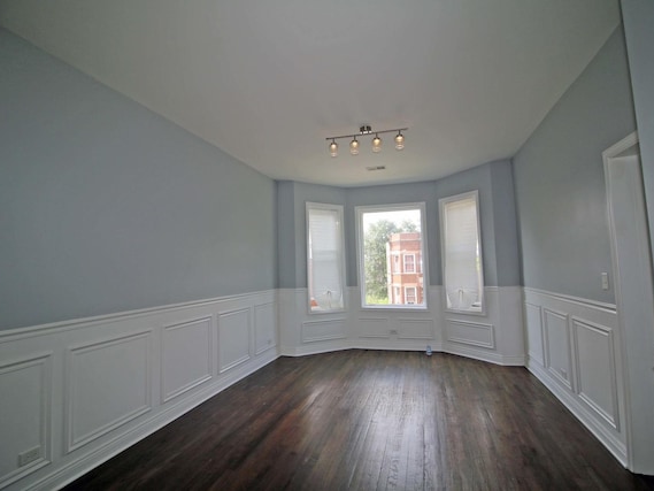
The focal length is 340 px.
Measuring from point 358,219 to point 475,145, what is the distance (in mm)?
2316

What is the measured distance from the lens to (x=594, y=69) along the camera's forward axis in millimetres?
2323

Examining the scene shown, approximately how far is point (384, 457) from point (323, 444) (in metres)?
0.48

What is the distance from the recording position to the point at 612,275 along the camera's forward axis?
2.29 meters

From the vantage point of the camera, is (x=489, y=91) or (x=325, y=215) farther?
(x=325, y=215)

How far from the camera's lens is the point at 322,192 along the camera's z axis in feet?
18.7

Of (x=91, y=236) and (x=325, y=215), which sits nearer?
(x=91, y=236)

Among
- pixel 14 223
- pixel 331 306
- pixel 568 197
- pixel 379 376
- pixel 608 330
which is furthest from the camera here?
pixel 331 306

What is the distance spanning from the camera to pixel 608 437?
2405 mm

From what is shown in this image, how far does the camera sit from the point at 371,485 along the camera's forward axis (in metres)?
2.09

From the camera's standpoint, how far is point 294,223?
539 cm

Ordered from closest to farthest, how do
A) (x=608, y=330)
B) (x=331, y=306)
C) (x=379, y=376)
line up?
(x=608, y=330) < (x=379, y=376) < (x=331, y=306)

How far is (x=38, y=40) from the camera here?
82.0 inches

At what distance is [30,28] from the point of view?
198 centimetres

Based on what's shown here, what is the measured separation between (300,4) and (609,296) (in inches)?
107

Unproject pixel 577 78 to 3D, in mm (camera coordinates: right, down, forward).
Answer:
(1910, -1269, 2566)

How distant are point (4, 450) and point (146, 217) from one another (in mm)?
1714

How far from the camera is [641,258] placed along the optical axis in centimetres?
212

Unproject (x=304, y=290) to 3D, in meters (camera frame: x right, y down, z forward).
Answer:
(-0.36, 0.71, 5.39)

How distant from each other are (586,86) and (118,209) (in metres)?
3.61

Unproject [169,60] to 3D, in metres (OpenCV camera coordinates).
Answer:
(-1.05, -1.23, 2.27)

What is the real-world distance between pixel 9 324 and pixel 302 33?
2384 millimetres

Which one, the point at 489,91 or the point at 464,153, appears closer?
the point at 489,91
